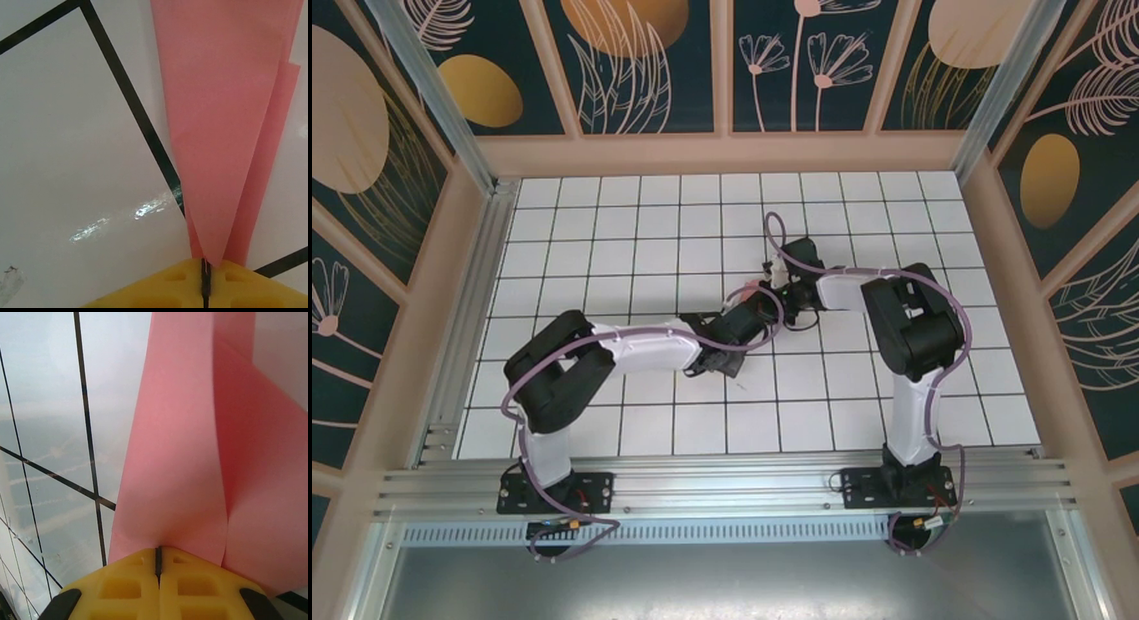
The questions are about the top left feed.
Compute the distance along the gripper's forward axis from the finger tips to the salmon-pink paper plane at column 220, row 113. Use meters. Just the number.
0.02
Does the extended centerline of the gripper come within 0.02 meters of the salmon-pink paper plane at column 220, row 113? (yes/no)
no
